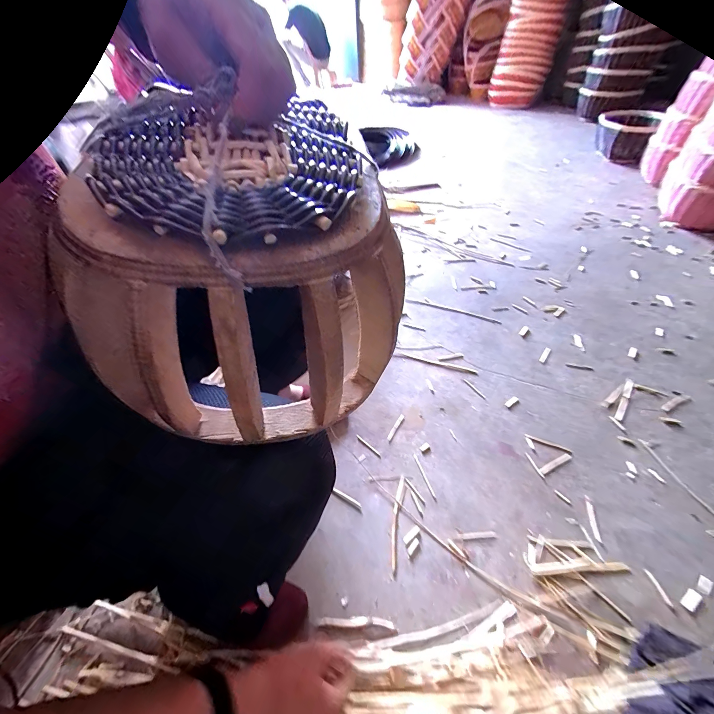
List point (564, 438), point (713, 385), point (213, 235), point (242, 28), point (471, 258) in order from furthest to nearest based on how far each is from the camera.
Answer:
point (471, 258), point (713, 385), point (564, 438), point (242, 28), point (213, 235)

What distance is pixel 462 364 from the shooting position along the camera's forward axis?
2.776 ft

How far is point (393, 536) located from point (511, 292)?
850mm

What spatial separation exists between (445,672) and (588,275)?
3.938 feet

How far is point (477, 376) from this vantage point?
82.3 centimetres

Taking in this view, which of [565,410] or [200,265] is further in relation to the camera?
[565,410]

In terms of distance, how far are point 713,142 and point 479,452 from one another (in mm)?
1451

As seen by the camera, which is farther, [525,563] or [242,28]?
[525,563]

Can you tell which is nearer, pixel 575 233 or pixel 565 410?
pixel 565 410

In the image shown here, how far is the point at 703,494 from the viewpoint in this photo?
0.615 m

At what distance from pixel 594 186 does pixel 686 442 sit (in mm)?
1433

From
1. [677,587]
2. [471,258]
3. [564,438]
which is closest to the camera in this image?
[677,587]

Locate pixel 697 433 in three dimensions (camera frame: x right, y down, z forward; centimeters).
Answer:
(75.9, 17.0, 69.0)

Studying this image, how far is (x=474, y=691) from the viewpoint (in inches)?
17.25

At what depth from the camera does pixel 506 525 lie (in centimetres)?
59.1

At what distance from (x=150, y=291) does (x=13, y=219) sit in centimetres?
9.0

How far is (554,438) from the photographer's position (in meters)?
0.700

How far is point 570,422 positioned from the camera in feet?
2.380

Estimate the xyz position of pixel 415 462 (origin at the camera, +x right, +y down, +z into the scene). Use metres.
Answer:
(0.129, 0.232, 0.681)

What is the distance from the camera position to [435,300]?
3.383 ft

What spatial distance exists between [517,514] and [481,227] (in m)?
1.173

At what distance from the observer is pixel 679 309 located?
37.66 inches

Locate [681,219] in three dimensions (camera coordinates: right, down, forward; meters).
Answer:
(1.328, -0.560, 1.266)
